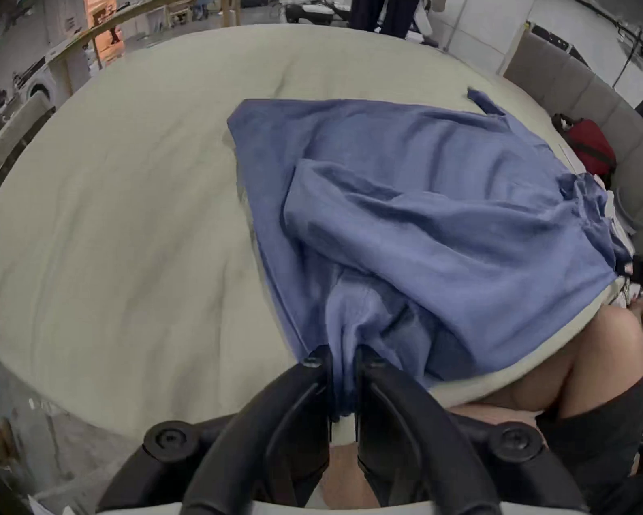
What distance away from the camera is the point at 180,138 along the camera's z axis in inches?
7.66

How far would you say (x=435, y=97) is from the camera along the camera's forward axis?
0.306m

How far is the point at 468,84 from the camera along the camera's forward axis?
0.414 m

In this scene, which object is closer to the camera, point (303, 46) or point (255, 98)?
point (255, 98)

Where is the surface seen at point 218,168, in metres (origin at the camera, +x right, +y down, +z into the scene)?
(-0.090, -0.075, 0.177)

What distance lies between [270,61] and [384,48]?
0.390 metres

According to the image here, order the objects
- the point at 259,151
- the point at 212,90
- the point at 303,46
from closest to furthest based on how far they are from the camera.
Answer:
the point at 259,151, the point at 212,90, the point at 303,46

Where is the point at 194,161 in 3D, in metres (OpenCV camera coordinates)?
(-0.118, -0.085, 0.179)

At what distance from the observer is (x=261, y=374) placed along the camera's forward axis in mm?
126

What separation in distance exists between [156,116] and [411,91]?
0.390 meters

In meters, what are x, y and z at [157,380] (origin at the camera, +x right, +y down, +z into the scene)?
(-0.110, 0.082, 0.115)

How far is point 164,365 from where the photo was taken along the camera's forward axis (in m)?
0.119

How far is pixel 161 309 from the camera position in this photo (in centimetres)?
13.0

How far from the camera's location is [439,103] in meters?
0.293

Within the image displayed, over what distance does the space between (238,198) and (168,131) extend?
0.507 ft

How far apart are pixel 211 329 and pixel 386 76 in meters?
0.457

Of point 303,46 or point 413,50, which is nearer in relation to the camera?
point 303,46

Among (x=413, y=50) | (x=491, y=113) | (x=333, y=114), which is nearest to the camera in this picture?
(x=333, y=114)

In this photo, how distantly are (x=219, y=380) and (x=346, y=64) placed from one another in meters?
0.496

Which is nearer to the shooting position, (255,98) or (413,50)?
(255,98)

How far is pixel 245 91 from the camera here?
24.6cm

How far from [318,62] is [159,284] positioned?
42.7 cm

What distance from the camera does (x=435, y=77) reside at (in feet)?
1.234
